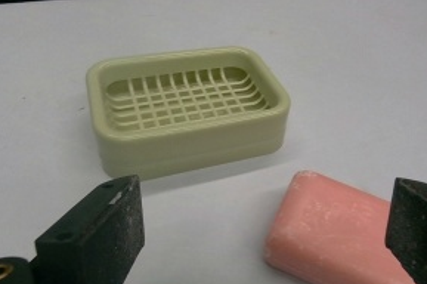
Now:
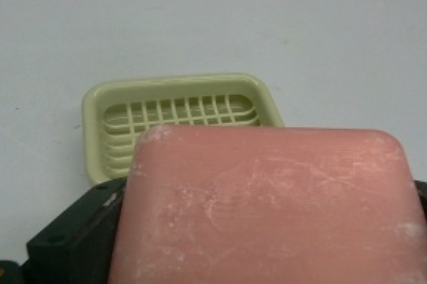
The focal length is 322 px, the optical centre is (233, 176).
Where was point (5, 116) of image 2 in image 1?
[13, 104]
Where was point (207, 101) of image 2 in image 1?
[203, 73]
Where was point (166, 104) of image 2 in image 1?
[165, 78]
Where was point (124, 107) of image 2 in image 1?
[126, 82]
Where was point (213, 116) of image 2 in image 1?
[210, 86]
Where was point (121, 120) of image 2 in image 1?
[124, 94]
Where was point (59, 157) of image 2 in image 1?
[66, 133]
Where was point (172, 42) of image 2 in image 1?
[165, 38]
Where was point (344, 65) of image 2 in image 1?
[330, 46]
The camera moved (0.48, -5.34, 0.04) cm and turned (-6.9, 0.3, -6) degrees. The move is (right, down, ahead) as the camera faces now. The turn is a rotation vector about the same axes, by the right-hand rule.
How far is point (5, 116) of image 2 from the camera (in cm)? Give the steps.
Match in image 1: (13, 104)
Lens distortion: small
Without the rotation = (13, 104) rotated by (6.9, -0.3, 6) degrees = (13, 38)
Parallax in y = 38 − 116 = -78 px
Pixels from centre = 38 − 176 = -138 px
Depth = (focal length × move down − pixels from centre × move ahead) / parallax = (322 × (-5.34) − (-138) × 0.04) / (-78) = (-1719.48 − (-5.52)) / (-78) = -1713.96 / (-78) = 22.0 cm
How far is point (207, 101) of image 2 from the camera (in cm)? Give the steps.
Match in image 1: (203, 73)
Lens distortion: small
Without the rotation = (203, 73) rotated by (6.9, -0.3, 6) degrees = (213, 25)
Parallax in y = 25 − 101 = -76 px
Pixels from centre = 25 − 176 = -151 px
Depth = (focal length × move down − pixels from centre × move ahead) / parallax = (322 × (-5.34) − (-151) × 0.04) / (-76) = (-1719.48 − (-6.04)) / (-76) = -1713.44 / (-76) = 22.5 cm
